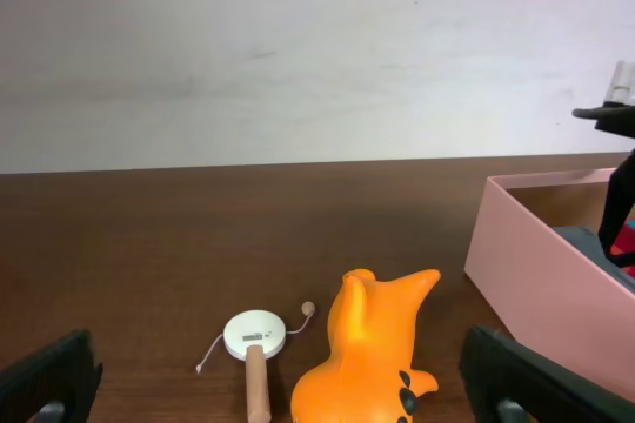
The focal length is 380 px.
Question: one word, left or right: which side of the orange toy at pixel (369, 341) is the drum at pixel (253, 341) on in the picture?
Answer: left

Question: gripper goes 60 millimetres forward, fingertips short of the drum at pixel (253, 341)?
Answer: yes

